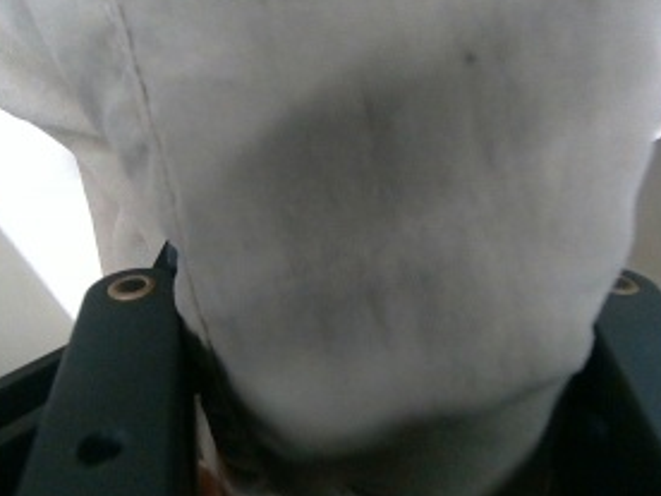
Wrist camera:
The vector from the cloth at (x=386, y=224) to point (x=475, y=353) has a length of 1.9 cm.
In camera coordinates, the cloth at (x=386, y=224) has a depth of 6.1 cm.
From the look of it, point (x=518, y=188) is 6.1 cm from the camera.
Seen from the camera, point (x=197, y=171) lies at a depth of 6.3 cm.
As the crow flies, point (x=590, y=250) to point (x=518, y=188) is 1.3 cm.
The distance between the lens and point (x=475, y=353) is 6.4 cm.
Relative to the camera, point (x=343, y=341) sits at a depth of 6.5 cm.
